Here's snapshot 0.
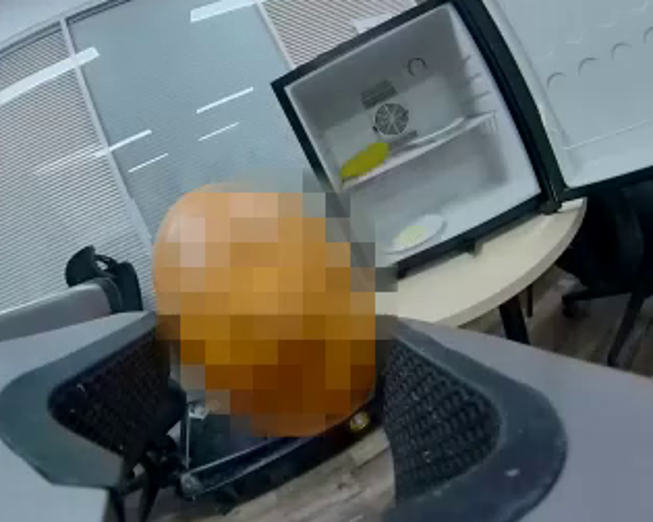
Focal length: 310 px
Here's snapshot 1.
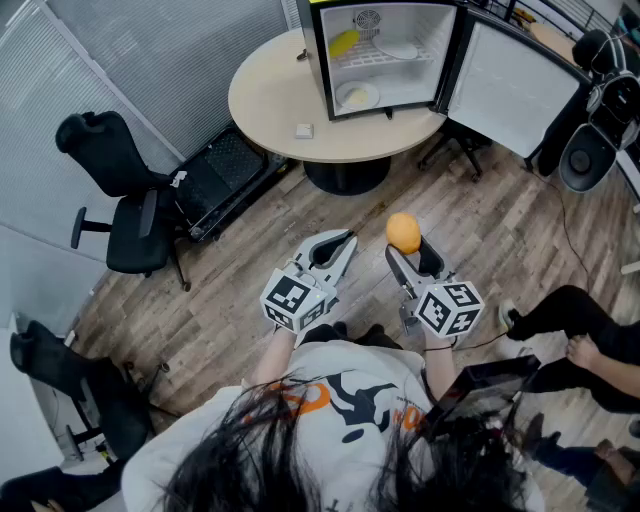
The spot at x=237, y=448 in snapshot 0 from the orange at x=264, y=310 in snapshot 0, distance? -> 1.336 m
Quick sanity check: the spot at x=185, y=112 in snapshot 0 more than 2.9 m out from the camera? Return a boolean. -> false
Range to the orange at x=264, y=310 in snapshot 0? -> 0.065 m
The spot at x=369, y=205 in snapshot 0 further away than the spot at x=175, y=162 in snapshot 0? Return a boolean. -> false
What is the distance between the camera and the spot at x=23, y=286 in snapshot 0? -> 1.163 m
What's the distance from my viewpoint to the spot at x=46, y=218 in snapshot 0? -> 1.157 m
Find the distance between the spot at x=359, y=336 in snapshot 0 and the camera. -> 0.072 m
